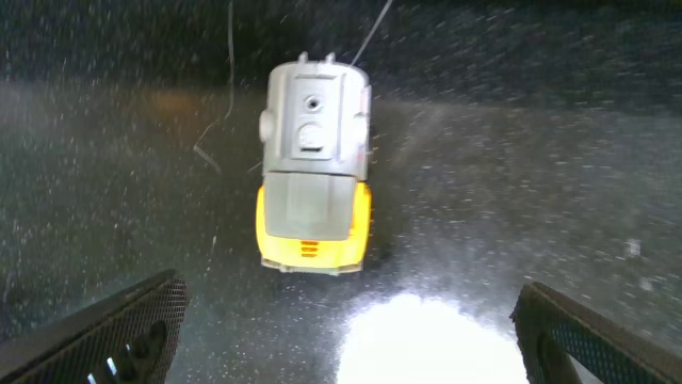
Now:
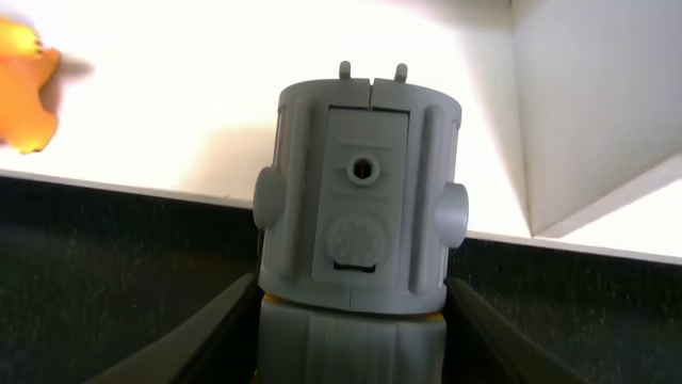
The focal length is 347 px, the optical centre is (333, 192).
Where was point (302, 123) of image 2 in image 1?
moved
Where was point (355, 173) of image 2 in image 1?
moved
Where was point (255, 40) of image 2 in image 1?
out of view
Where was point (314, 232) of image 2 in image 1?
moved
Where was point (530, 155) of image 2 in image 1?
out of view
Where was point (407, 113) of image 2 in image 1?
moved
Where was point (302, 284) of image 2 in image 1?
moved
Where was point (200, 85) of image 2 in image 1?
out of view
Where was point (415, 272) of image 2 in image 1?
moved
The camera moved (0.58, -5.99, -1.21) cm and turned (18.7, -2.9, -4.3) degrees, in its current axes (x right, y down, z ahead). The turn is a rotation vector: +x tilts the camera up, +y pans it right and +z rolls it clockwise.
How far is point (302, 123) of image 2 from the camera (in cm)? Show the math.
In image 1: it moved, so can't triangulate
Estimated depth ~ 7.9 cm
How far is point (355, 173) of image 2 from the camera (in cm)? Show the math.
In image 1: it moved, so can't triangulate
Estimated depth ~ 7.7 cm
